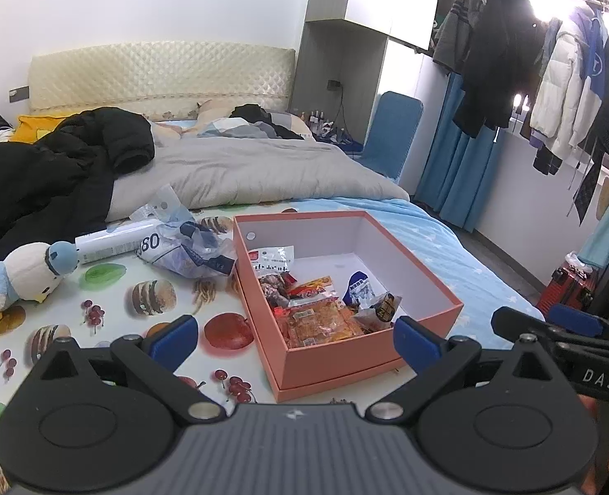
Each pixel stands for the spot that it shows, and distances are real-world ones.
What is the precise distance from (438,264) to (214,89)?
1770mm

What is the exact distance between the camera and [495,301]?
0.70 m

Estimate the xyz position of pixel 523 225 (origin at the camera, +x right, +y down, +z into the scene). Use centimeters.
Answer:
(168.3, -16.4, 193.8)

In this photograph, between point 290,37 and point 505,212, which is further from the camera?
point 505,212

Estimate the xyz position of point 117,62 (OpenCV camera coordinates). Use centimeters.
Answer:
(-115.2, -115.2, 139.8)

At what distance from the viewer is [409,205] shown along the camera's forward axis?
108.3 centimetres

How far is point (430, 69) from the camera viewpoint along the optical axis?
195.1 centimetres

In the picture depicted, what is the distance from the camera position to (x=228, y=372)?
1.424 feet

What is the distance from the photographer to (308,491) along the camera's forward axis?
3.9 centimetres

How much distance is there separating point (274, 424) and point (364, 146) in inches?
87.21

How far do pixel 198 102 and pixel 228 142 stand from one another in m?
0.90

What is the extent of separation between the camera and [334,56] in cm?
202.6

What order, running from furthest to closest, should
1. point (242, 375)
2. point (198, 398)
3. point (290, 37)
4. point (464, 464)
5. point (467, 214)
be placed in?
point (467, 214), point (290, 37), point (242, 375), point (198, 398), point (464, 464)

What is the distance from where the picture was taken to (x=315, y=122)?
2248mm

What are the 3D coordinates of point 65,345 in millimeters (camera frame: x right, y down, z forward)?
(-74, 30, 71)

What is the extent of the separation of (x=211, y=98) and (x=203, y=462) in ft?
7.04

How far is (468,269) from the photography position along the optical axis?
81.4cm

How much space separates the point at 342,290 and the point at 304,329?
189mm

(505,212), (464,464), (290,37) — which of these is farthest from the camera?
(505,212)

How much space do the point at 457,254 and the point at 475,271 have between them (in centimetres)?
8.9

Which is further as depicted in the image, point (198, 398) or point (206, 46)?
point (206, 46)

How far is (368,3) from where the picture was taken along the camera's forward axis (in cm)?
144.8

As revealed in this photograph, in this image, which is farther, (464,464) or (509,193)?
(509,193)
